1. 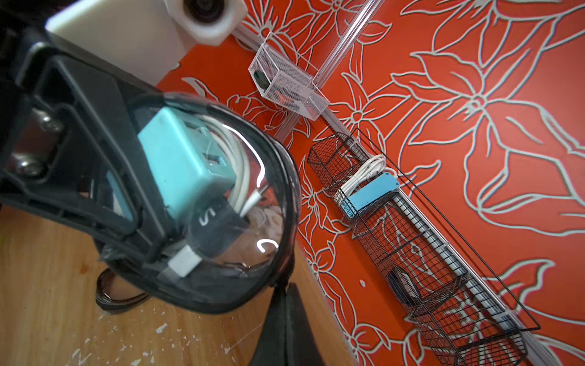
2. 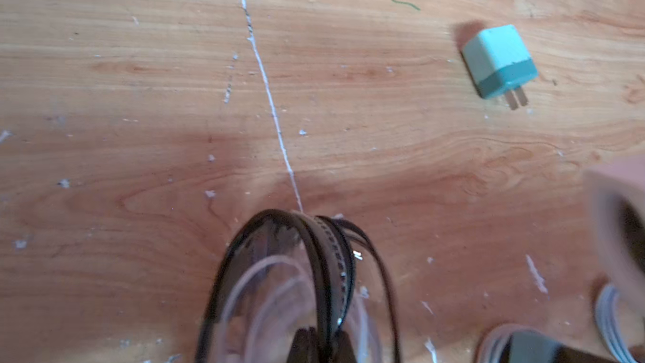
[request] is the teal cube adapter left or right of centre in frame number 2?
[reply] right
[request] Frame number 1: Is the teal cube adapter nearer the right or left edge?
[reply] left
